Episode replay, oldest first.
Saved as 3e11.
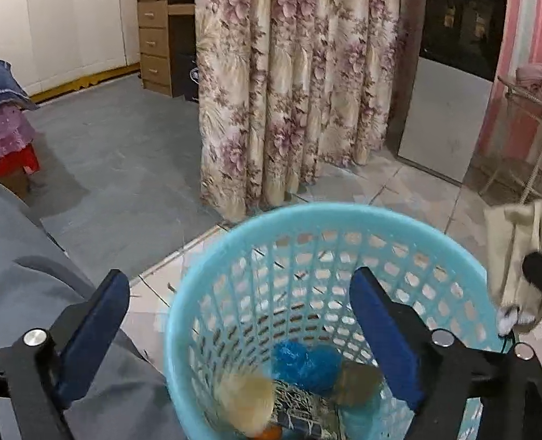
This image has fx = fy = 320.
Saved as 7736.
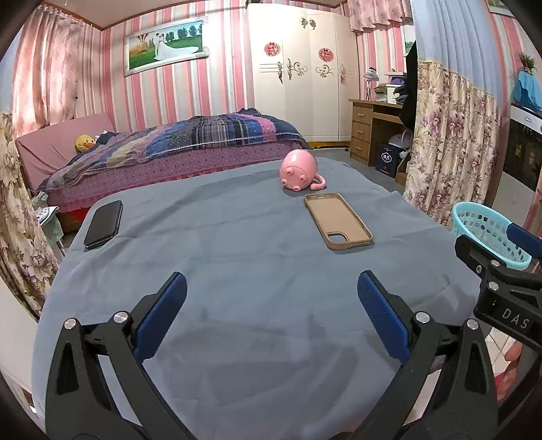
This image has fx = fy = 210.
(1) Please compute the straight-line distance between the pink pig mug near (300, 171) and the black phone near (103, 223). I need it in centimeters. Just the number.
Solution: 42.4
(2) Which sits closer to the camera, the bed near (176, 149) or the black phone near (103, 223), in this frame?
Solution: black phone
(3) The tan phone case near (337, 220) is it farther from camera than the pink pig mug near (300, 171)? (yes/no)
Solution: No
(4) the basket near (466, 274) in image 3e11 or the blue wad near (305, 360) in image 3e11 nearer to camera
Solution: basket
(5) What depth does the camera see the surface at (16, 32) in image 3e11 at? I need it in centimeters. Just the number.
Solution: 143.5
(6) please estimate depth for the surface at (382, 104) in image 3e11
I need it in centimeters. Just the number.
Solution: 117.8
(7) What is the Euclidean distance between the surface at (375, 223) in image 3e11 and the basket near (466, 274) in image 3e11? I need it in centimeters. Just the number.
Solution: 9.8
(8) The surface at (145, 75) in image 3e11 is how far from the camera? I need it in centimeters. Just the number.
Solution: 200.3
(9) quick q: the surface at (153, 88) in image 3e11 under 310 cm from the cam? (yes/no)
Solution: Yes
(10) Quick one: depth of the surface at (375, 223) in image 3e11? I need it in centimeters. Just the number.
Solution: 28.3
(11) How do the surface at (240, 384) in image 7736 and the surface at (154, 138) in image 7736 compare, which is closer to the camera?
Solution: surface at (240, 384) in image 7736
